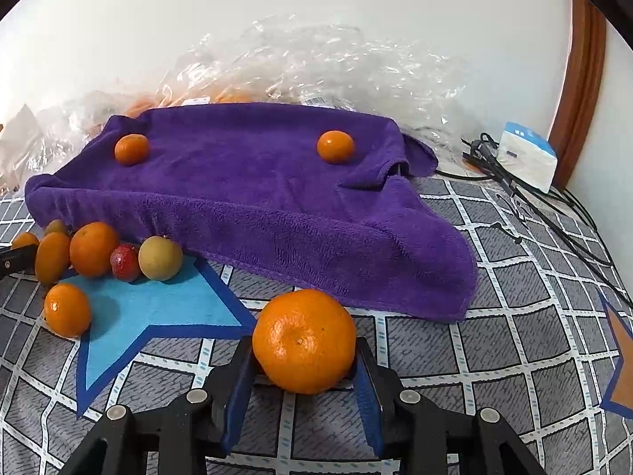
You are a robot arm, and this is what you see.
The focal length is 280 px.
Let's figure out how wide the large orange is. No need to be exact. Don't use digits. Thirty-nine millimetres
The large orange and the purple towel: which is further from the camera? The purple towel
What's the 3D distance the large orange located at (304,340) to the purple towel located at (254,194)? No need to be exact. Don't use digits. One hundred thirty-eight millimetres
